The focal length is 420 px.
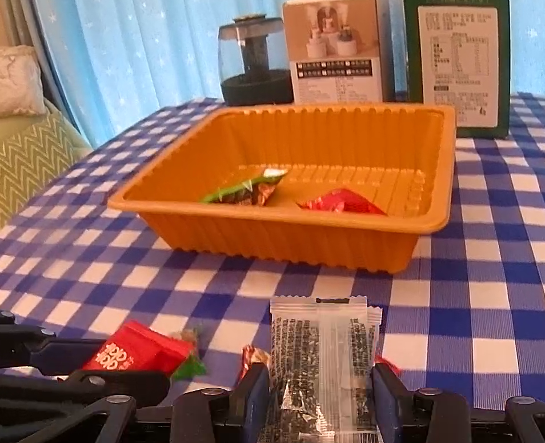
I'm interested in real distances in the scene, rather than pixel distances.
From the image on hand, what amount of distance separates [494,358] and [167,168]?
1.077 feet

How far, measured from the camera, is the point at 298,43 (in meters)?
0.577

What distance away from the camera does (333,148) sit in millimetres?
449

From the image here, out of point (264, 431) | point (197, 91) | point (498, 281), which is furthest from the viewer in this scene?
point (197, 91)

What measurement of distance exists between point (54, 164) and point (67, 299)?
41.57 inches

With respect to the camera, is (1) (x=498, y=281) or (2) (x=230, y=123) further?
(2) (x=230, y=123)

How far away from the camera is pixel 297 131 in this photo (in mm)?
459

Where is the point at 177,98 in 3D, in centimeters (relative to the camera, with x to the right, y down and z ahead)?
(-27.5, -35.5, 117.3)

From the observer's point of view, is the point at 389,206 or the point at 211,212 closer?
the point at 211,212

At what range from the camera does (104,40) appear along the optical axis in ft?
4.016

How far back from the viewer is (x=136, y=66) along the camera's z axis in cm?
122.7

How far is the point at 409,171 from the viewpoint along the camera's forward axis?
1.378ft

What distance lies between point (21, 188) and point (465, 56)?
1220 millimetres

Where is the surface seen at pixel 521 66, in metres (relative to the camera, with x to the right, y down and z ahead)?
(0.441, -0.299, 0.650)

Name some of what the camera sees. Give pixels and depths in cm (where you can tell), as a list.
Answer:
- green-wrapped candy (243, 190): 39.3 cm
- red-wrapped candy (340, 203)

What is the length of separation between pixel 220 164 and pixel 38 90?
3.950 ft

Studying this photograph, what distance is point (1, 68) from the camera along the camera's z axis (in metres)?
1.225

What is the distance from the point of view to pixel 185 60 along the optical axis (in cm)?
110.6
